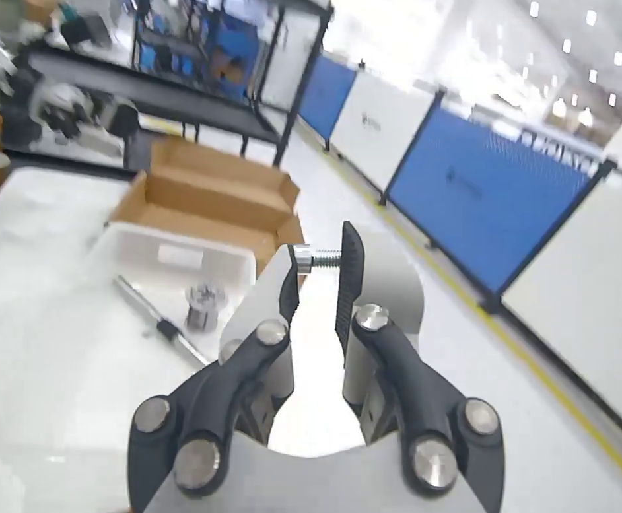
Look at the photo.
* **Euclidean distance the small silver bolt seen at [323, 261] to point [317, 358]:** 373 mm
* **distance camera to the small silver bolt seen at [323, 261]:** 124 mm
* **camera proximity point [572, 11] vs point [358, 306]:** Point [358, 306]
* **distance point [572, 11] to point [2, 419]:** 5106 mm
